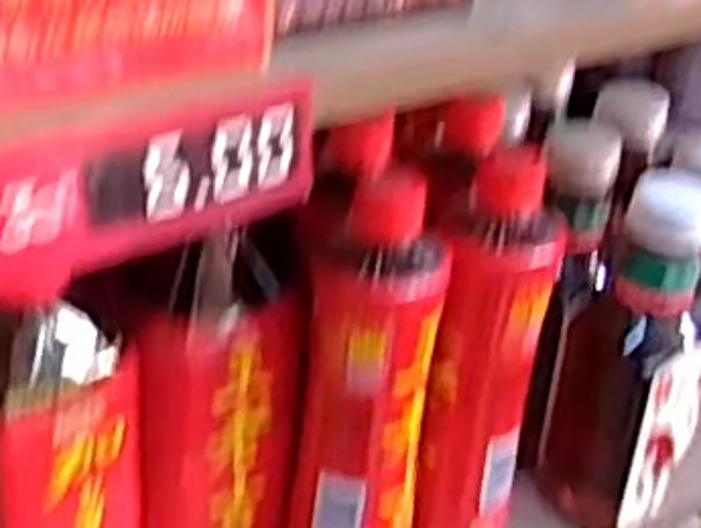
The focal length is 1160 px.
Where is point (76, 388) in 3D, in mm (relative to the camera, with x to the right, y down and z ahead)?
(-111, 50, 471)

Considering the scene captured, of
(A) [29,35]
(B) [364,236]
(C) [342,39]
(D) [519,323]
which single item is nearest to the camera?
(A) [29,35]

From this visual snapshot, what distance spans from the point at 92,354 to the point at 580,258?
0.28 meters

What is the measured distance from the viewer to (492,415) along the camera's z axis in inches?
22.75

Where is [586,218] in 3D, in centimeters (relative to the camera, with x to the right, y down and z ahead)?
(12.5, -2.4, 61.8)

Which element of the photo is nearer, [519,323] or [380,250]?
[380,250]

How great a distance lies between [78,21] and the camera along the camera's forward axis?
1.008 ft

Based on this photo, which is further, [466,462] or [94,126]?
[466,462]

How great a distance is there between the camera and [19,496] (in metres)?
0.47

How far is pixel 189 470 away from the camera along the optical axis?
1.774ft

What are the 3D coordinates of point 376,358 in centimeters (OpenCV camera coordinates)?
(1.1, 4.1, 50.3)

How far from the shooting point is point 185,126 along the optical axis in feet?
1.09

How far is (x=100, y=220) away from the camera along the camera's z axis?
323mm

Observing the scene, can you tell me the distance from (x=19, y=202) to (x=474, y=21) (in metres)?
0.18

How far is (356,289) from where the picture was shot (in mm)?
492

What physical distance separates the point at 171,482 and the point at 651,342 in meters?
0.25

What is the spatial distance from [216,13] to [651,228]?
0.31 m

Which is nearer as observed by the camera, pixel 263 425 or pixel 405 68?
pixel 405 68

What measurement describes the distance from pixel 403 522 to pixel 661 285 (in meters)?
0.17

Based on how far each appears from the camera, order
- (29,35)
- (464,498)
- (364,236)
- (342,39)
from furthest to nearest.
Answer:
(464,498) > (364,236) > (342,39) > (29,35)

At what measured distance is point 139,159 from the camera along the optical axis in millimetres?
324

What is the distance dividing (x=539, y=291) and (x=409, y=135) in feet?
0.40

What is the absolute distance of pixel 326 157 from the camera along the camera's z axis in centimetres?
55.1
